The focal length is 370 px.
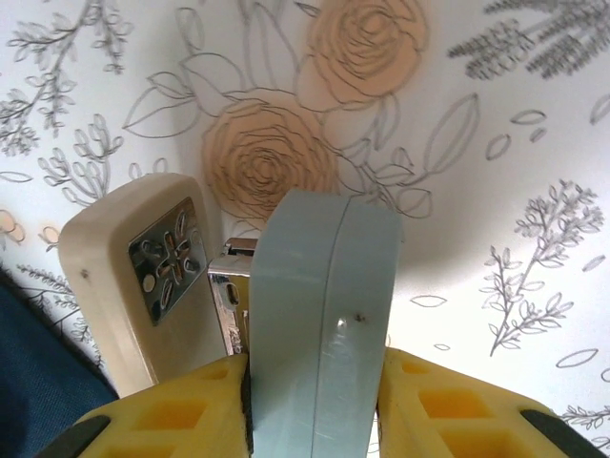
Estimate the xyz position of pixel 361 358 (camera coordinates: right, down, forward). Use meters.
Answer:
(0.010, 0.025, 0.072)

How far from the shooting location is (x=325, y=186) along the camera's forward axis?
103mm

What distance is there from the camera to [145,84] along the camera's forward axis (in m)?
0.10

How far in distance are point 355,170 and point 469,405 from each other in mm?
60

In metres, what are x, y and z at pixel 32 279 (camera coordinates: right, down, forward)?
(-0.111, 0.020, 0.148)

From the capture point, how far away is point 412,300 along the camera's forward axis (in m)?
0.11

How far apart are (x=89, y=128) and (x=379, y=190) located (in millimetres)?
90

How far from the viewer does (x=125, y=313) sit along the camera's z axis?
7.6cm

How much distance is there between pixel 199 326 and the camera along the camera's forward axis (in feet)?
0.33

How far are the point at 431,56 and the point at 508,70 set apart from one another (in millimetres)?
17

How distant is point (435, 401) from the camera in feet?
0.23

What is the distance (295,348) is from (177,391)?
0.079ft

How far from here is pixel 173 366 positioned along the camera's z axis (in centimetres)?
9.1

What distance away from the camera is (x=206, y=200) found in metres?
0.11

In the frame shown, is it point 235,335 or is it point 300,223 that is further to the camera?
point 235,335

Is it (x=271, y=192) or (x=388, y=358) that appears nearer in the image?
(x=388, y=358)
